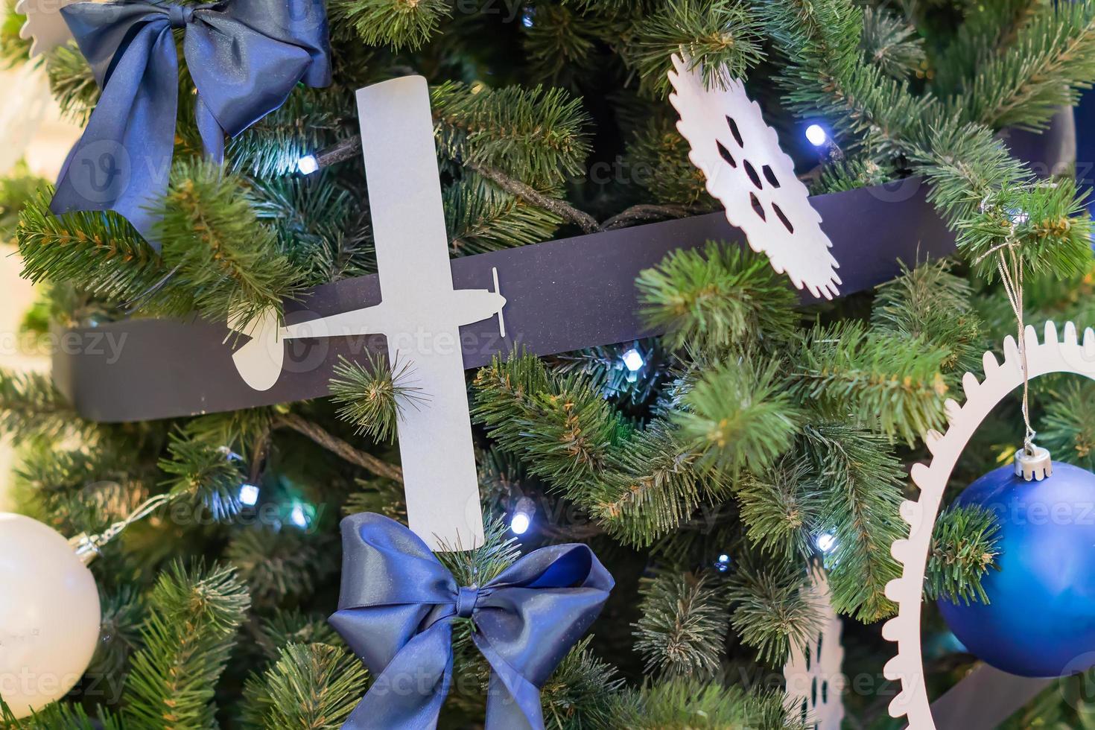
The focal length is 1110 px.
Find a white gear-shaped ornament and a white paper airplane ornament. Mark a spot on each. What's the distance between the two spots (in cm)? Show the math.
White gear-shaped ornament: at (752, 177), depth ≈ 42.8 cm
White paper airplane ornament: at (407, 316), depth ≈ 43.1 cm
Offset across the image ≈ 14.4 cm
Depth offset = 43.1 - 42.8 = 0.3 cm
Total distance = sqrt(offset across the image^2 + depth offset^2) = sqrt(14.4^2 + 0.3^2) = 14.4 cm
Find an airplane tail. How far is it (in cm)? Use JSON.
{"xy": [260, 351], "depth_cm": 43.4}
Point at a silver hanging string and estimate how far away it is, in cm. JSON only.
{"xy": [113, 531], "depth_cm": 49.8}
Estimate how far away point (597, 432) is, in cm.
41.9
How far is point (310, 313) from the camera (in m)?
0.431
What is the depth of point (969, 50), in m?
0.526
